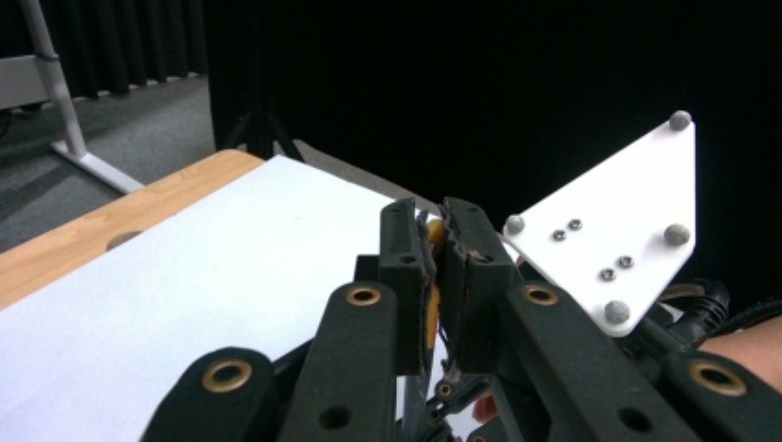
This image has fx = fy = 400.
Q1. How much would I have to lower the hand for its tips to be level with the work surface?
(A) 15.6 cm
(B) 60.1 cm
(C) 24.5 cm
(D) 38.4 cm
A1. C

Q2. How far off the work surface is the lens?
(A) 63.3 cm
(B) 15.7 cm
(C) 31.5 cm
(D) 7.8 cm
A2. C

